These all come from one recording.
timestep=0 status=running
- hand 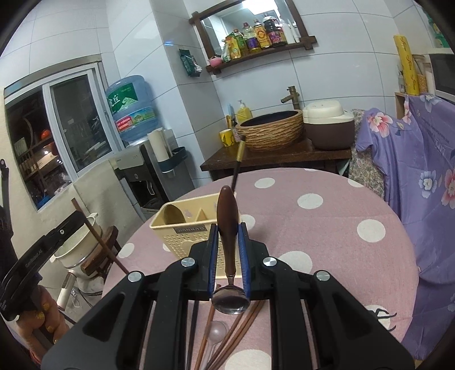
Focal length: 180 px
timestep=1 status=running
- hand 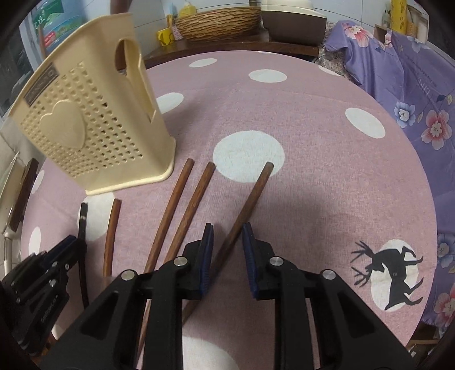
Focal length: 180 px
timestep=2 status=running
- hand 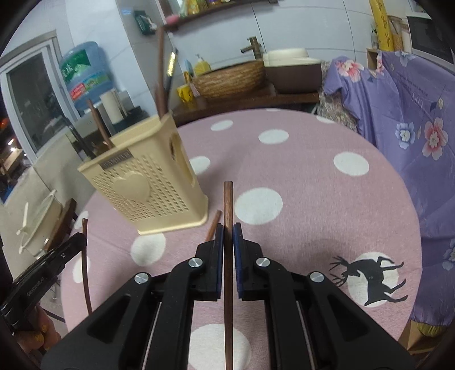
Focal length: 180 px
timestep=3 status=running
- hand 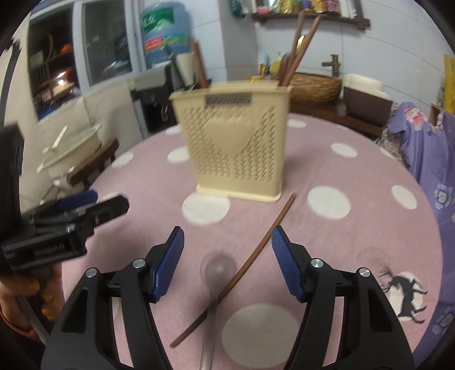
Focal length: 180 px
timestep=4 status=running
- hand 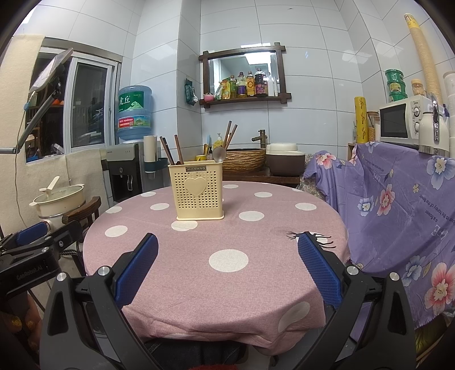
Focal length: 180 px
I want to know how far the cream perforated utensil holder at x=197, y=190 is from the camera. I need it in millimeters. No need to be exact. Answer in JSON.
{"estimate_mm": 448}
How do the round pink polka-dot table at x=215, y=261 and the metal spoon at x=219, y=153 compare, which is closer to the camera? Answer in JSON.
{"estimate": "round pink polka-dot table"}
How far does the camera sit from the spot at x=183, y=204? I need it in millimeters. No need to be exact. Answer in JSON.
{"estimate_mm": 461}
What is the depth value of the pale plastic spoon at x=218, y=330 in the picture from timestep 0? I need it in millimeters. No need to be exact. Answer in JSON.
{"estimate_mm": 208}
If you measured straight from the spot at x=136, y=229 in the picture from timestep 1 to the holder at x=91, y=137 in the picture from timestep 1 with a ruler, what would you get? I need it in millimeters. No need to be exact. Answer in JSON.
{"estimate_mm": 92}
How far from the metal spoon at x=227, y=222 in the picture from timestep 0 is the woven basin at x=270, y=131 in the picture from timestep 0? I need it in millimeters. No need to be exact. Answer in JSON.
{"estimate_mm": 715}
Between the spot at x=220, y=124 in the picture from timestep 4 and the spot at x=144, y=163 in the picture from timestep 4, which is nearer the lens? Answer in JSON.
{"estimate": "spot at x=144, y=163 in the picture from timestep 4"}
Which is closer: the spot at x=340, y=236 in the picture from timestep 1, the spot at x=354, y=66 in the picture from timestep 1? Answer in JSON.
{"estimate": "spot at x=340, y=236 in the picture from timestep 1"}
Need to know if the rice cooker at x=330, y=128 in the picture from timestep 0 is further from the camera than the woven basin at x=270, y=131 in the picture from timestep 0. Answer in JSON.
{"estimate": false}
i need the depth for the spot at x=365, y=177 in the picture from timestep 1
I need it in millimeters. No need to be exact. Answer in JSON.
{"estimate_mm": 137}
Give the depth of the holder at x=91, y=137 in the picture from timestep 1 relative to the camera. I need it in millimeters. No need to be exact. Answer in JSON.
{"estimate_mm": 106}
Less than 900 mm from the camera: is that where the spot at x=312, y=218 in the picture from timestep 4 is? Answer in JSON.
{"estimate": true}
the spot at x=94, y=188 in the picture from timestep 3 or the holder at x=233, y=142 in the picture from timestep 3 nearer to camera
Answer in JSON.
{"estimate": "holder at x=233, y=142 in the picture from timestep 3"}
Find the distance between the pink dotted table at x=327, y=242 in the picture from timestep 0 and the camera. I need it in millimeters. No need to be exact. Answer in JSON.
{"estimate_mm": 296}
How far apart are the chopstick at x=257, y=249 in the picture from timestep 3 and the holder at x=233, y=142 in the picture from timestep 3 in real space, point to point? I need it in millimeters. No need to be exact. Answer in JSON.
{"estimate_mm": 127}
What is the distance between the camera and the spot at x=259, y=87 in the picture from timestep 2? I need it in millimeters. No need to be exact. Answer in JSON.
{"estimate_mm": 747}
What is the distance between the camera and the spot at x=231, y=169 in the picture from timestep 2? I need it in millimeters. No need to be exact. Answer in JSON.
{"estimate_mm": 334}
